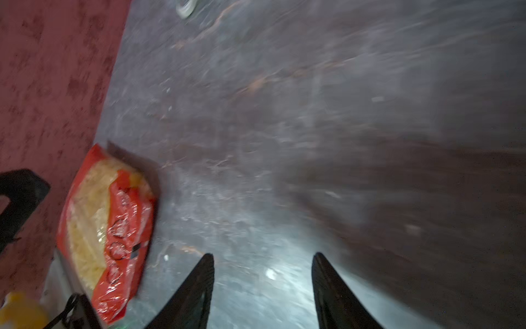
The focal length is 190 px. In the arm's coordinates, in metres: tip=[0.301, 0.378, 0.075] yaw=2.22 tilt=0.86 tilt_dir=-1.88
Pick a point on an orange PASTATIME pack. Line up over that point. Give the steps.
Orange PASTATIME pack: pixel (106, 217)
Going straight down, the gripper lands at: (299, 243)
Offset right in the image ≈ -0.226 m
Offset up in the image ≈ 0.013 m
Image right, in the arm's axes = (cos(yaw), sin(yaw)) = (cos(2.22), sin(2.22)) = (-0.605, 0.797)
Image up, in the arm's axes = (-sin(yaw), cos(yaw)) = (-0.797, -0.605)
Move = offset right × image right + offset up × image up = -0.226 × (-0.605, 0.797) + 0.013 × (-0.797, -0.605) = (0.126, -0.188) m
New position = tip + move = (0.301, 0.378) + (0.126, -0.188) = (0.427, 0.190) m
Distance to move = √(0.126² + (-0.188)²) = 0.226 m
Lined up to begin with (within 0.02 m)? 0.226 ≥ 0.02, so no
